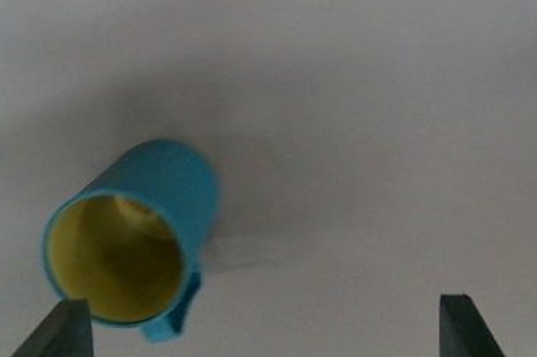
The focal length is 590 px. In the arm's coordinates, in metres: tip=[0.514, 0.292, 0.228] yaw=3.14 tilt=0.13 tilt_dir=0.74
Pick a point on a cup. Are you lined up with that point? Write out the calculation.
Cup: pixel (121, 246)
Going straight down, the gripper lands at: (319, 113)
Offset right in the picture ≈ -0.124 m
Offset up in the picture ≈ -0.079 m
Picture right, in the arm's axes = (cos(yaw), sin(yaw)) = (cos(3.14), sin(3.14)) = (-1.000, 0.002)
Picture up, in the arm's axes = (-sin(yaw), cos(yaw)) = (-0.002, -1.000)
Move = offset right × picture right + offset up × picture up = -0.124 × (-1.000, 0.002) + (-0.079) × (-0.002, -1.000) = (0.124, 0.079) m
Goal = tip + move = (0.514, 0.292) + (0.124, 0.079) = (0.638, 0.371) m
Distance to move = √(0.124² + 0.079²) = 0.147 m
Lined up (within 0.02 m)? 0.147 ≥ 0.02, so no
